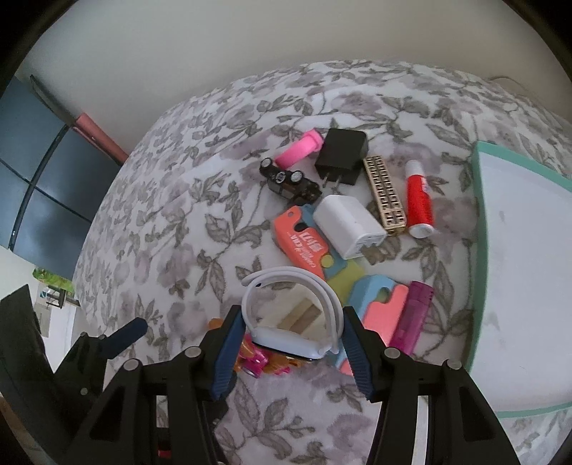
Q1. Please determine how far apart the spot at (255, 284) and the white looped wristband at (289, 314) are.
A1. Around 6 centimetres

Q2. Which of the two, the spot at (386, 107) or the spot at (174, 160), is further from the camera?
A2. The spot at (174, 160)

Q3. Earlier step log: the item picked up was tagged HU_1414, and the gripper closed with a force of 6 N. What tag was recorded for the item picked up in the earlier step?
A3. The item was tagged HU_1414.

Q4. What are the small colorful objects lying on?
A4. A floral-patterned cloth

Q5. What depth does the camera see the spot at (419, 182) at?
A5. Around 15 centimetres

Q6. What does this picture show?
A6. A black robotic gripper is holding a looped white band above a pile of small colorful objects on a floral-patterned cloth, with a green-rimmed white container to the right.

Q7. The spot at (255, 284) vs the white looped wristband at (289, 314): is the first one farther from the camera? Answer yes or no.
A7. No

